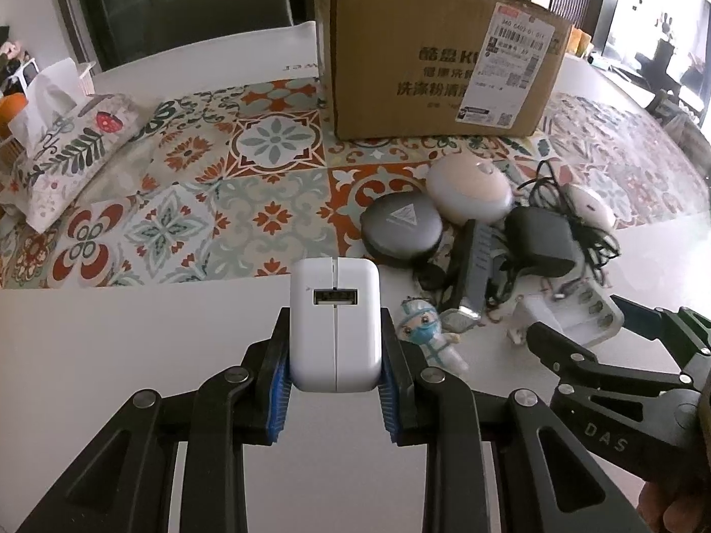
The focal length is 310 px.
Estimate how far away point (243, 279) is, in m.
0.21
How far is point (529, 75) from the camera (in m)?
0.23
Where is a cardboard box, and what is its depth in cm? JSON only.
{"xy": [417, 53], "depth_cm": 21.3}
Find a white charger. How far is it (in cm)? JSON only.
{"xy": [335, 334], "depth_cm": 9.0}
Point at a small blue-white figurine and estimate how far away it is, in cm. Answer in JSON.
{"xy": [420, 325], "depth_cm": 15.8}
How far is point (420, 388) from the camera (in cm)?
7.2
